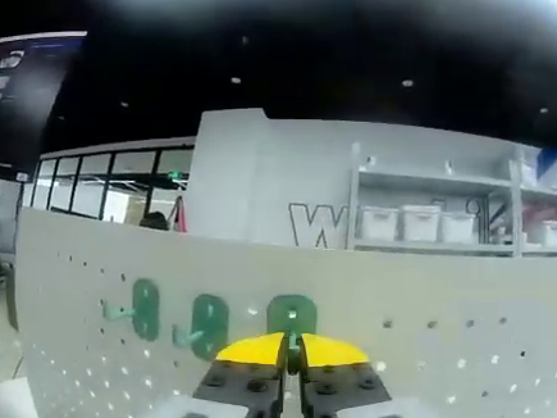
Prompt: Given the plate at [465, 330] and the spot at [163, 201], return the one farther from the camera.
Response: The spot at [163, 201].

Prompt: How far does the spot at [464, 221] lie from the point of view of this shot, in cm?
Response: 181.0 cm.

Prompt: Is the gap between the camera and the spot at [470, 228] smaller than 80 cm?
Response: No.

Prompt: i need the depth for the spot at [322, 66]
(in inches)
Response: 85.3 in.

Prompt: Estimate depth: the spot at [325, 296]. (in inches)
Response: 5.5 in.

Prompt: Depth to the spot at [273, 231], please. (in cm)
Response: 270.1 cm.

